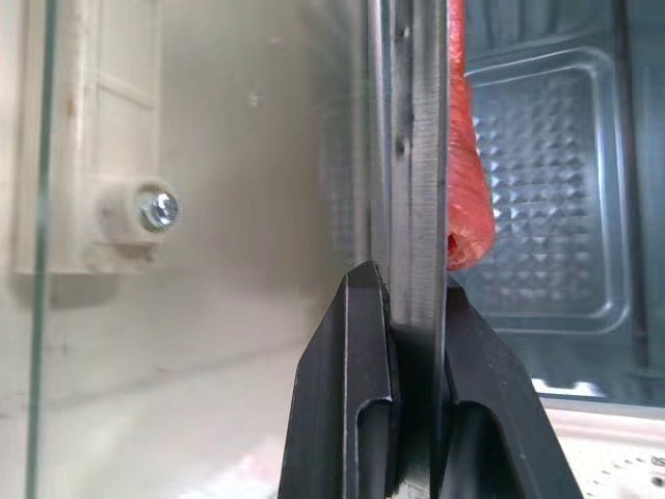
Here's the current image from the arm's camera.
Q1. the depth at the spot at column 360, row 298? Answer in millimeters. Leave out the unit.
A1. 75

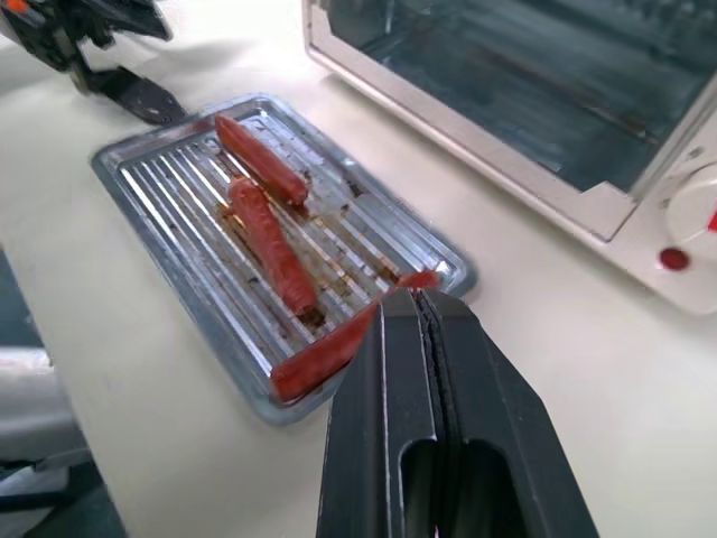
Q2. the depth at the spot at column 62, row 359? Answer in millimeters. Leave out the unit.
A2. 212

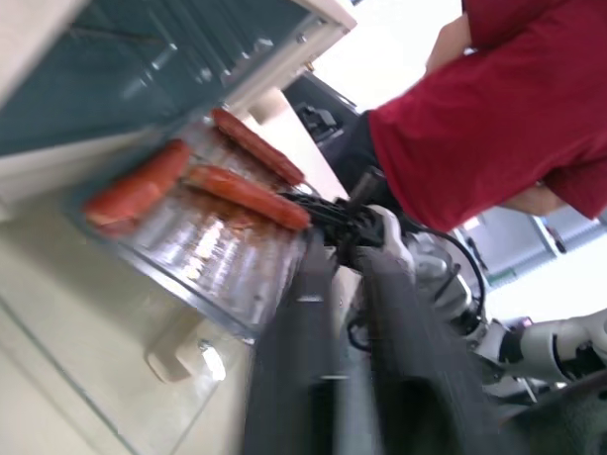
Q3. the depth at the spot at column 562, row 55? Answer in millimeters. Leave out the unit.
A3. 783

